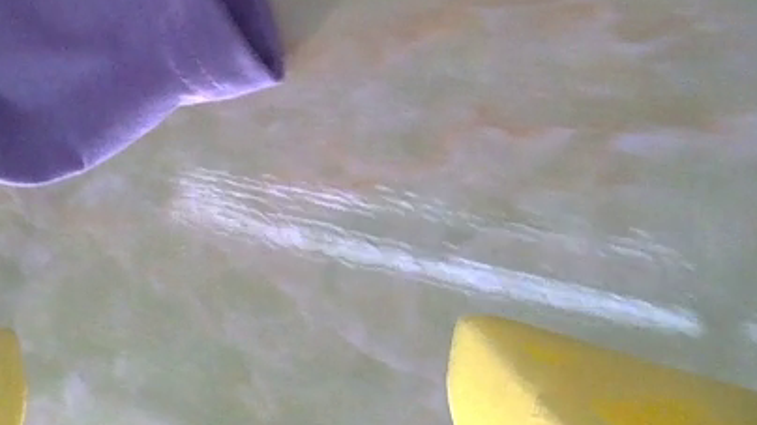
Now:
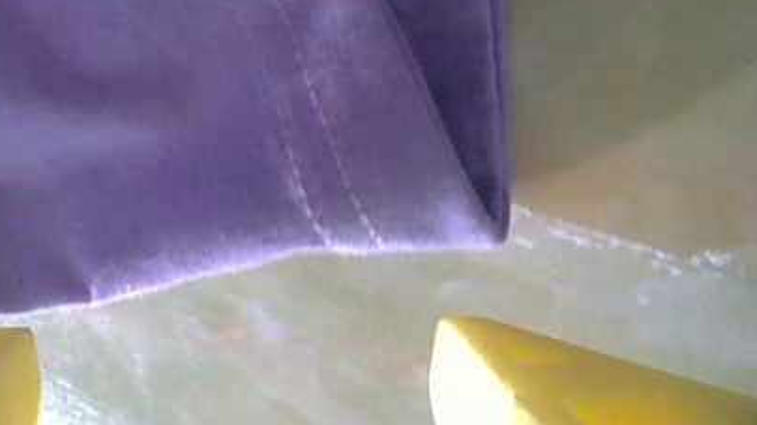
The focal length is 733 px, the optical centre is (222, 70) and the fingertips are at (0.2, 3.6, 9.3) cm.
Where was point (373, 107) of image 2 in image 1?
[198, 14]
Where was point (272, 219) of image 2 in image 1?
[164, 82]
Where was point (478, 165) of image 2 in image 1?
[259, 41]
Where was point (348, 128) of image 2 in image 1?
[190, 27]
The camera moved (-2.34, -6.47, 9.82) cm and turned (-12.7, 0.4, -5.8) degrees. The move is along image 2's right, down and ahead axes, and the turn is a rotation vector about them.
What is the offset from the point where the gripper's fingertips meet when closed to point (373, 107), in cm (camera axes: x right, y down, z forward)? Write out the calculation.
Same point in image 1: (198, 14)
Lens distortion: small
With the camera's turn undone = (198, 14) rotated by (12.7, -0.4, 5.8) degrees = (206, -157)
Parallax in y = -157 - 107 = -264 px
Pixels from centre = -157 - 70 = -227 px
Depth = (focal length * move down - pixels from centre * move ahead) / parallax = (733 * (-6.47) - (-227) * 9.82) / (-264) = (-4742.51 - (-2229.14)) / (-264) = -2513.37 / (-264) = 9.5 cm
Right of the camera = (x - centre x) * depth / focal length = (373 - 222) * 9.5 / 733 = 2.0 cm
Down from the camera = (y - centre y) * depth / focal length = (107 - 70) * 9.5 / 733 = 0.5 cm
Offset = (right, down, depth) - fingertips = (2.0, 0.5, 9.5) - (0.2, 3.6, 9.3) = (1.8, -3.1, 0.2) cm
Would closing now pinch that exact spot? no
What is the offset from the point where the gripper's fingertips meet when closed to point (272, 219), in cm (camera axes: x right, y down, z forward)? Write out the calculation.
Same point in image 1: (164, 82)
Lens distortion: small
With the camera's turn undone = (164, 82) rotated by (12.7, -0.4, 5.8) degrees = (165, -89)
Parallax in y = -89 - 219 = -308 px
Pixels from centre = -89 - 70 = -159 px
Depth = (focal length * move down - pixels from centre * move ahead) / parallax = (733 * (-6.47) - (-159) * 9.82) / (-308) = (-4742.51 - (-1561.38)) / (-308) = -3181.13 / (-308) = 10.3 cm
Right of the camera = (x - centre x) * depth / focal length = (272 - 222) * 10.3 / 733 = 0.7 cm
Down from the camera = (y - centre y) * depth / focal length = (219 - 70) * 10.3 / 733 = 2.1 cm
Offset = (right, down, depth) - fingertips = (0.7, 2.1, 10.3) - (0.2, 3.6, 9.3) = (0.5, -1.5, 1.0) cm
Would closing now pinch that exact spot? no
